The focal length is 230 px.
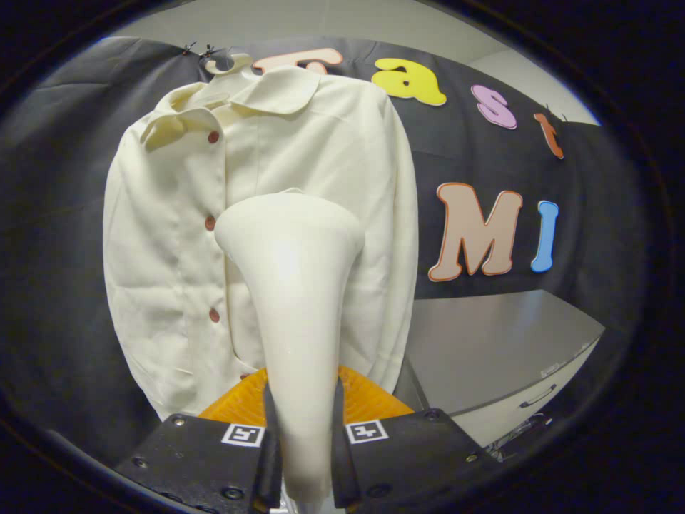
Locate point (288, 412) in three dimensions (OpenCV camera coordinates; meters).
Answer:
(-0.023, 0.088, 0.086)

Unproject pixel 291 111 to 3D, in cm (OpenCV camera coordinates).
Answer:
(-4.0, -15.4, 16.7)

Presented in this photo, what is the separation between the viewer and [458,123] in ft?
1.642

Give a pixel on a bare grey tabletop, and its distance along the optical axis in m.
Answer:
(486,343), 0.294 m

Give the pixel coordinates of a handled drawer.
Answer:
(537, 396)

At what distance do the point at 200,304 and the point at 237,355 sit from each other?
0.211ft

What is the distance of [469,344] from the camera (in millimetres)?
294

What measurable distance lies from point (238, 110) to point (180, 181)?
0.315 feet

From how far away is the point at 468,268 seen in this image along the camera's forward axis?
59.9cm

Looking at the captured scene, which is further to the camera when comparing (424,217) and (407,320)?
(424,217)

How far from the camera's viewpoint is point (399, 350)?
25.0 centimetres

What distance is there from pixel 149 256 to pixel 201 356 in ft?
0.415

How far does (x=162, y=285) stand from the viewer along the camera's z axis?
0.555 feet

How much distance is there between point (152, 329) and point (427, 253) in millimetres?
600

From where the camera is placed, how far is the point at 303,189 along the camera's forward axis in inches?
7.16

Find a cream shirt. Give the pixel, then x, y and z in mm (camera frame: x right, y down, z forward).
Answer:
[180,235], at (-143, -24, 168)

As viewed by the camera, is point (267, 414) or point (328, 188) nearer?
point (267, 414)

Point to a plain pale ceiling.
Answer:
(302,22)

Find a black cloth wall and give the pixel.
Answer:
(30, 213)

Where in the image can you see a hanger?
[222,65]

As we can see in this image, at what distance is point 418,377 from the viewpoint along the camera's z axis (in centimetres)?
22.3

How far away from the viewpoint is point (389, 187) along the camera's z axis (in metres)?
0.195
